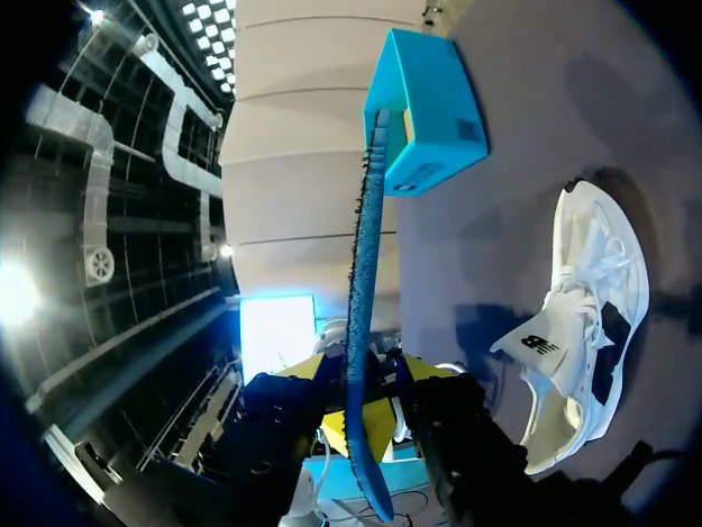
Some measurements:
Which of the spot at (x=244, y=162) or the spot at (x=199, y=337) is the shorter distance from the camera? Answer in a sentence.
For the spot at (x=244, y=162) versus the spot at (x=199, y=337), closer to the camera is the spot at (x=244, y=162).

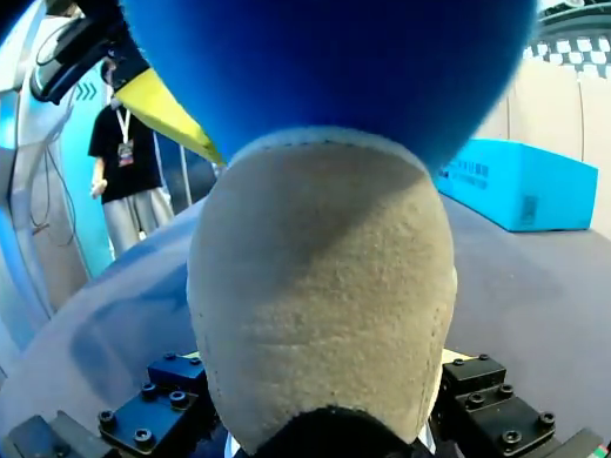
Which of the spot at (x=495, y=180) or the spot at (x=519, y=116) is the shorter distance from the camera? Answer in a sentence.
For the spot at (x=495, y=180) versus the spot at (x=519, y=116), closer to the camera is the spot at (x=495, y=180).

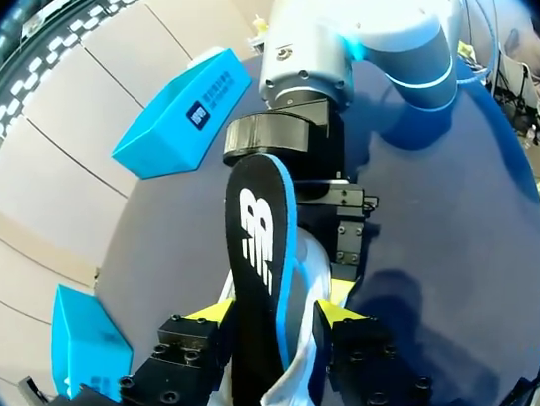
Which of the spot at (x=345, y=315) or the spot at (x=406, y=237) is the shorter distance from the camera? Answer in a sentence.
For the spot at (x=345, y=315) versus the spot at (x=406, y=237), closer to the camera is the spot at (x=345, y=315).

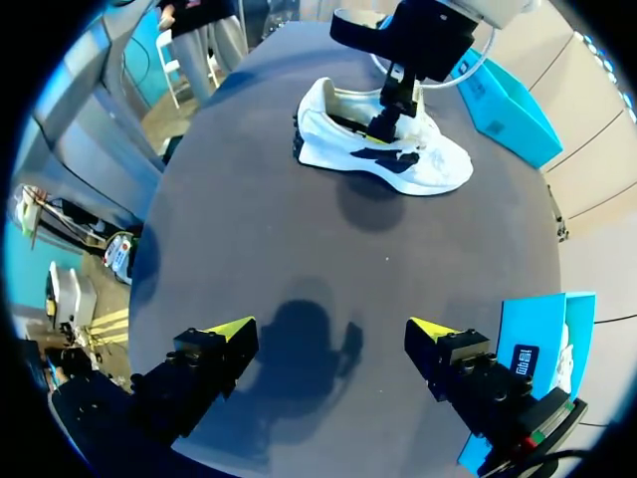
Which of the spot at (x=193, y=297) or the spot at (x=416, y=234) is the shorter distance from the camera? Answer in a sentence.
For the spot at (x=193, y=297) versus the spot at (x=416, y=234), closer to the camera is the spot at (x=193, y=297).

